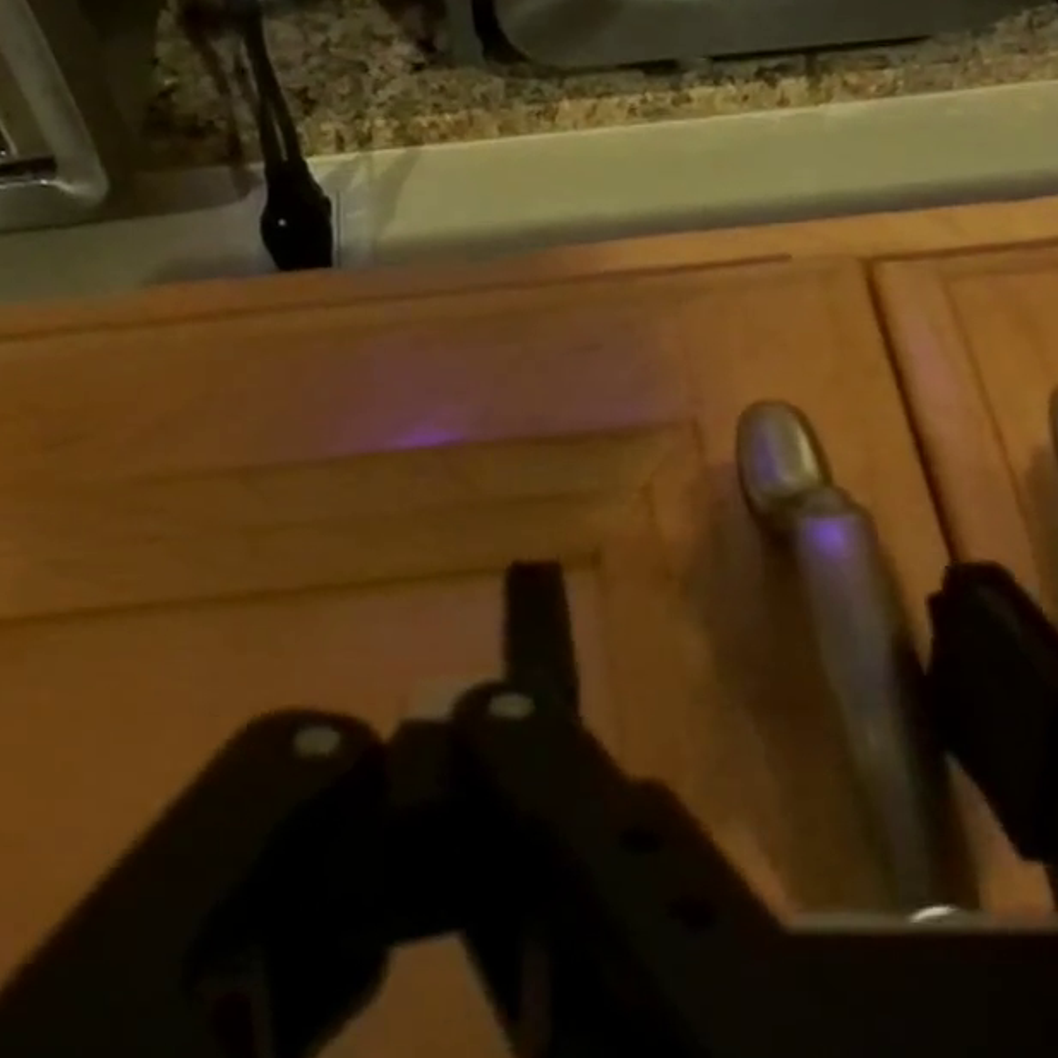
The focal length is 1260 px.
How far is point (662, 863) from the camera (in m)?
0.094
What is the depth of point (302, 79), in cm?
70.7
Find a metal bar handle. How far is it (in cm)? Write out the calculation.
Pixel: (868, 666)
Endpoints: (823, 671), (910, 639)
Apparent size = sqrt((910 - 823)^2 + (671 - 639)^2) = 93 px
Actual size: about 1.3 cm
Distance from the camera = focal length * actual size / apparent size = 1260 * 1.3 / 93 = 17.6 cm
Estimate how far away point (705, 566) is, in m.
0.210
